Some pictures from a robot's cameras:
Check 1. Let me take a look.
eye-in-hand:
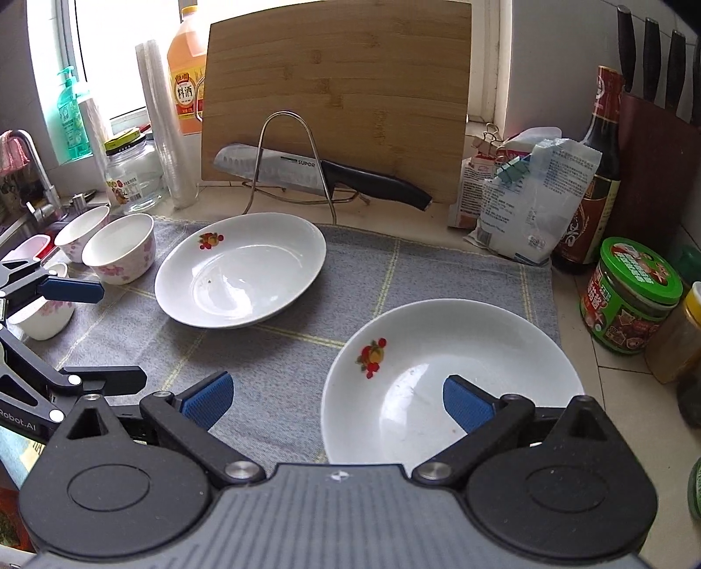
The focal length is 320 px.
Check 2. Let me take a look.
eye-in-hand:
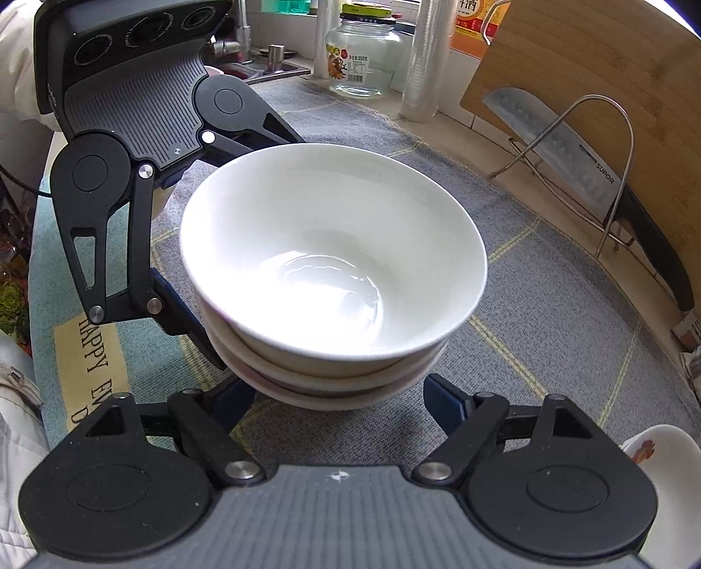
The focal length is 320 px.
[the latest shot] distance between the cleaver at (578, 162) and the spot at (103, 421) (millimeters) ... 368
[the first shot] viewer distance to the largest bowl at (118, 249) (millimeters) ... 374
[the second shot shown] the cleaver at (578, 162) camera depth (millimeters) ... 226
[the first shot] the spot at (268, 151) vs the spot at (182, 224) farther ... spot at (182, 224)
